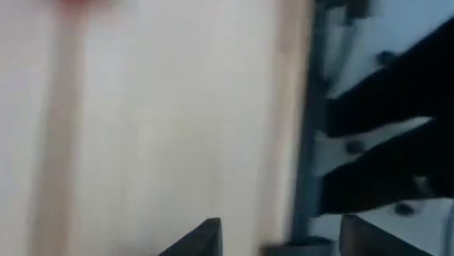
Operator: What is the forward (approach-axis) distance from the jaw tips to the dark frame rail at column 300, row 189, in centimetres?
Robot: 12.1 cm
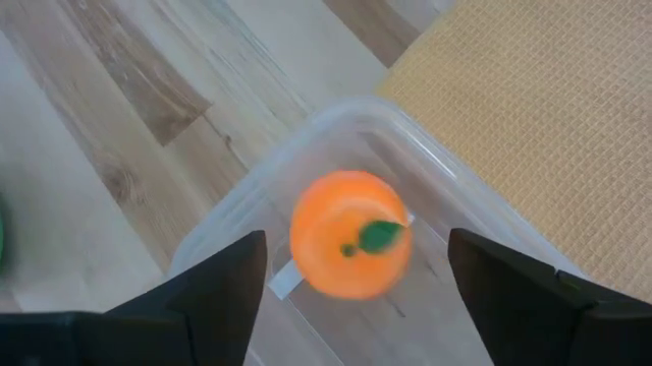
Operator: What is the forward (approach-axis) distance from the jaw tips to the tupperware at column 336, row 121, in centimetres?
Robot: 4.0 cm
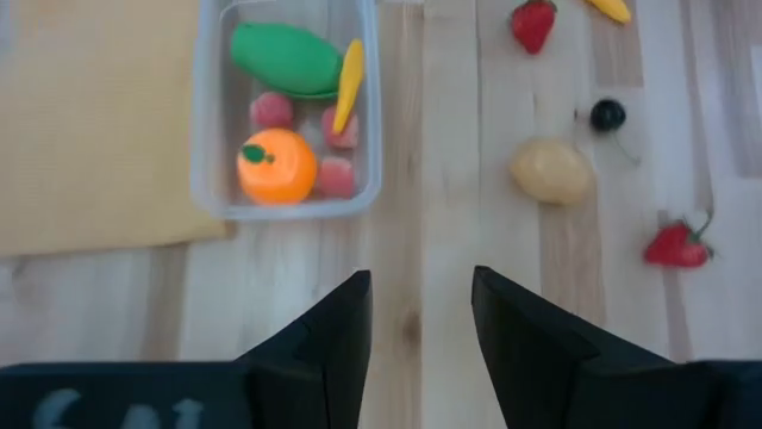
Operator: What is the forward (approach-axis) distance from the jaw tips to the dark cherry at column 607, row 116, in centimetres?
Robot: 19.7 cm
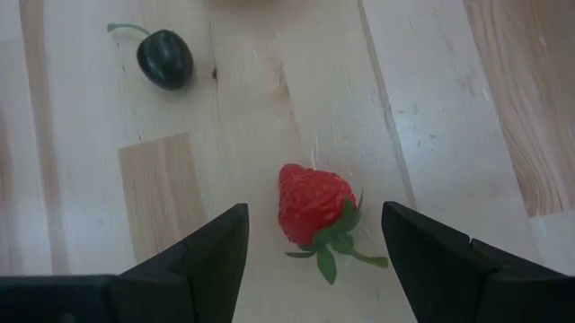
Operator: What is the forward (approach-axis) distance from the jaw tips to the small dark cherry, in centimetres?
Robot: 3.9 cm
